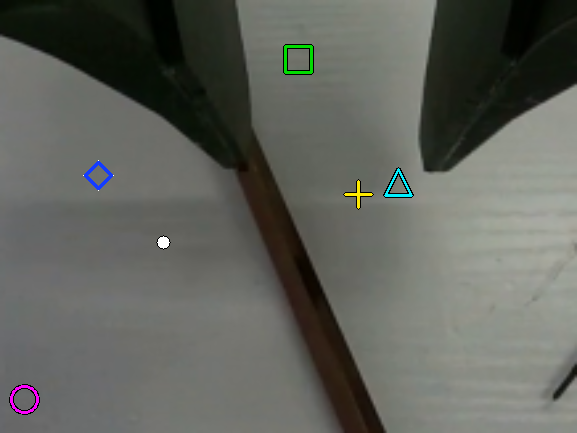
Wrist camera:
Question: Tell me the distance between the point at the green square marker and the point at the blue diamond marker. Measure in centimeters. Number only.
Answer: 6.0

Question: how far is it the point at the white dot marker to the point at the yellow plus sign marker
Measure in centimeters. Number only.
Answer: 4.7

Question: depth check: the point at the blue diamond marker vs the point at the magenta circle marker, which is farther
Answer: point at the blue diamond marker

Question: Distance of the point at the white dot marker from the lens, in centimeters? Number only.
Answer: 15.9

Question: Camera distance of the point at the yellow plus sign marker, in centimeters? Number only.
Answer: 16.2

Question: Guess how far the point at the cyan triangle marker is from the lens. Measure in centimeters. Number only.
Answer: 16.3

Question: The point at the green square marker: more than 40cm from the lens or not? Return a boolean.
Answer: False

